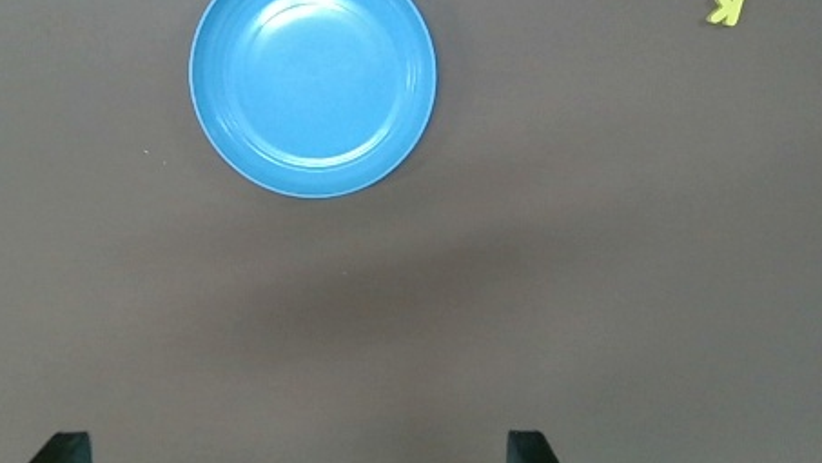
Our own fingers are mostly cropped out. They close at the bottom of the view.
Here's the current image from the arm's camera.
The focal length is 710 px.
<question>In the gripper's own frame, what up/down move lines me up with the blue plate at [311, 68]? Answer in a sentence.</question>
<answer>Move the gripper 11.7 cm up.</answer>
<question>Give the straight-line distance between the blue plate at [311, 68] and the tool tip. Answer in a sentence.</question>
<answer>It's 44.2 cm.</answer>
